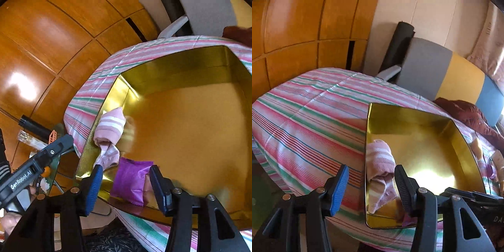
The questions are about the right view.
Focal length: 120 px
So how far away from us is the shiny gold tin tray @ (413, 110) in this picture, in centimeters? The shiny gold tin tray @ (413, 110) sits about 32.2 centimeters away.
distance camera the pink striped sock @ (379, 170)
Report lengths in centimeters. About 16.6 centimeters.
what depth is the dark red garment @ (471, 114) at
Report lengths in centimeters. Somewhere near 41.0 centimeters.
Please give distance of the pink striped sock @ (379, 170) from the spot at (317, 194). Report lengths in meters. It's about 0.113 meters.
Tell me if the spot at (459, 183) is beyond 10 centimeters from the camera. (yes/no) yes
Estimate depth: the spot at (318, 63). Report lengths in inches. Roughly 26.8 inches.
